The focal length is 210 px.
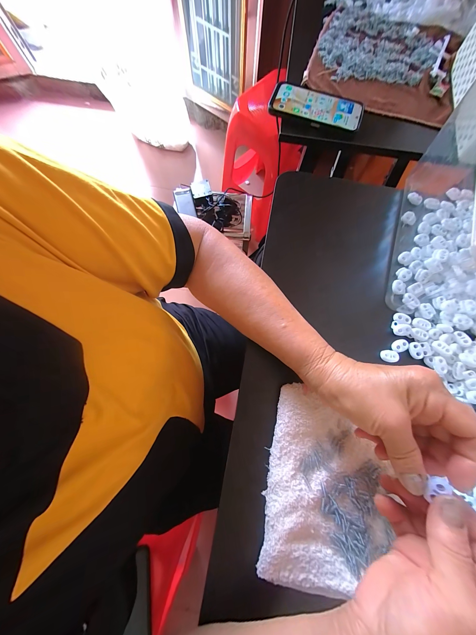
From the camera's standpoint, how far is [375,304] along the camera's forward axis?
324mm

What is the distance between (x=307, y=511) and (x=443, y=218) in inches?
17.69

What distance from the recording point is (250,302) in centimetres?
24.0

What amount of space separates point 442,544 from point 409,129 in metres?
0.610

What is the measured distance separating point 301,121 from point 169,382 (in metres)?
0.497

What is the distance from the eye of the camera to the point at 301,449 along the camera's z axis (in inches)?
9.46

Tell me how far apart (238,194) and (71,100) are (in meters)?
1.427

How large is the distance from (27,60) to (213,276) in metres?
2.143

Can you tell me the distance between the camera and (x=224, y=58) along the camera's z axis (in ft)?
3.726

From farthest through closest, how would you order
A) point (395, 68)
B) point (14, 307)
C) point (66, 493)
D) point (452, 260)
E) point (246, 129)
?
point (246, 129), point (395, 68), point (452, 260), point (66, 493), point (14, 307)

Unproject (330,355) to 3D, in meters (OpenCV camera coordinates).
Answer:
(0.091, 0.038, 0.212)

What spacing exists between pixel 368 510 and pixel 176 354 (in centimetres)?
27.5

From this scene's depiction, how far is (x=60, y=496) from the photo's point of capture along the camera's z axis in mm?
151

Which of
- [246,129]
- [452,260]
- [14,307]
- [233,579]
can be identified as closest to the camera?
[14,307]

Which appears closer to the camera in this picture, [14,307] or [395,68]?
[14,307]

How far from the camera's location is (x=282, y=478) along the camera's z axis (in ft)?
0.757

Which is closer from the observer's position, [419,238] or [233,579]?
[233,579]

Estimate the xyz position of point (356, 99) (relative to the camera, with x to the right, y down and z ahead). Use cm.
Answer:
(21.9, -40.4, 39.8)

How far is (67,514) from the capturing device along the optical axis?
0.154 m

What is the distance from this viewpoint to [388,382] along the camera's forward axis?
178 mm

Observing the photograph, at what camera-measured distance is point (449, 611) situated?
0.427 feet

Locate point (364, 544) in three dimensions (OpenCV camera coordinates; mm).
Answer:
(129, 232, 220)
